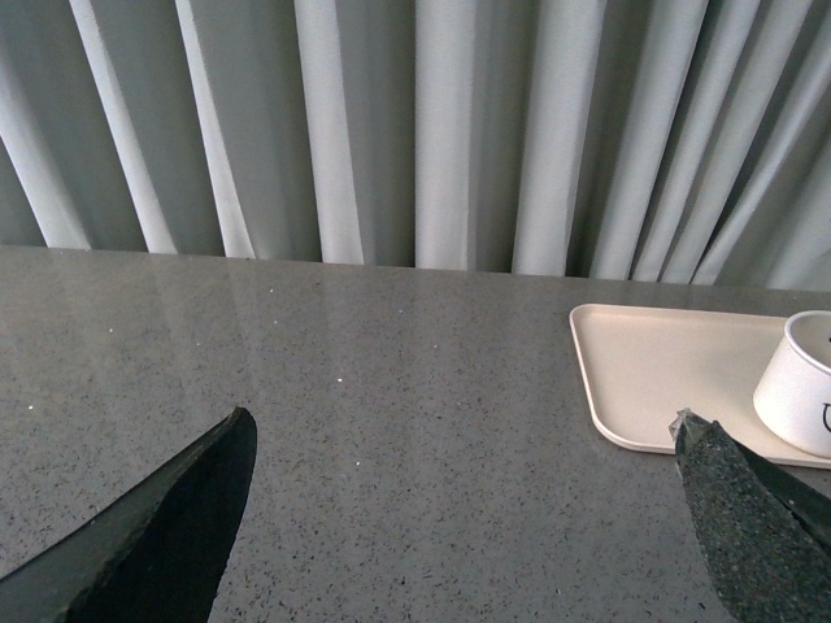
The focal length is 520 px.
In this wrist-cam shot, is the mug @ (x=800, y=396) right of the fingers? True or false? true
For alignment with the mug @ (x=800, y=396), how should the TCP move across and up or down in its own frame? right 285 mm and down 176 mm
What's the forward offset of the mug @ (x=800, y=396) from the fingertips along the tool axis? 230 mm
